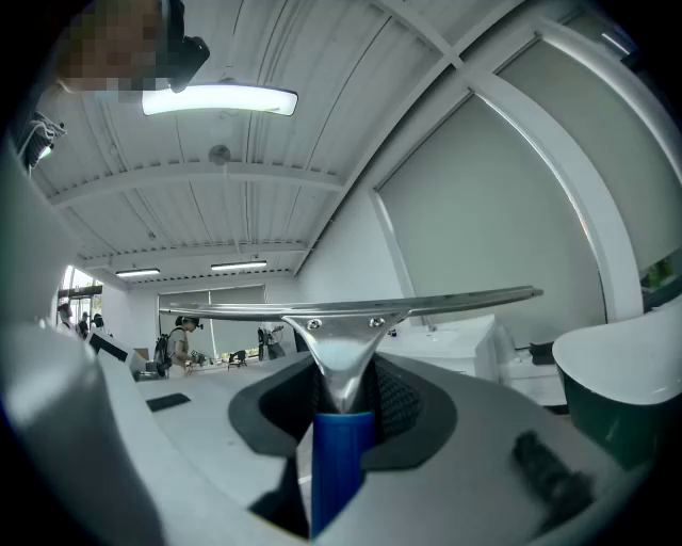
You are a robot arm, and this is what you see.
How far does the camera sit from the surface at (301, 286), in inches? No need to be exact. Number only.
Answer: 195
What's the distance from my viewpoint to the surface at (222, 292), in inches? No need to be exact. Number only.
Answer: 167
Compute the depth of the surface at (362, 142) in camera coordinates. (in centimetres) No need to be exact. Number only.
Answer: 157
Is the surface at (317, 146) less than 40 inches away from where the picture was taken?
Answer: Nope
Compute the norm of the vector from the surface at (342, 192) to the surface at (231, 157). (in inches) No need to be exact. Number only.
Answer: 57
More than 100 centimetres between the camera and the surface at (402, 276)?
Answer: Yep
